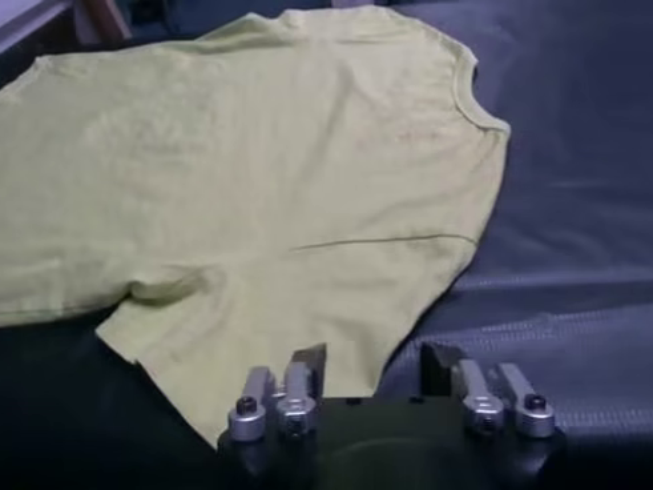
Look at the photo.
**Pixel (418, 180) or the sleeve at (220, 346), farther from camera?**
Pixel (418, 180).

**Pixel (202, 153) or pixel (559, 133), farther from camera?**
Pixel (202, 153).

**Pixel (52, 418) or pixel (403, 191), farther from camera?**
Pixel (403, 191).

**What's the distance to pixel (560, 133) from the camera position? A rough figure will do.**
Around 35 cm.

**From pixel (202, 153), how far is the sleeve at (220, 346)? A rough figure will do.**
Around 21 cm.

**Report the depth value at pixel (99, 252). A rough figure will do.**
Around 33 cm.

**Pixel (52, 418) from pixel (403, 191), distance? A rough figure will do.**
Around 26 cm.

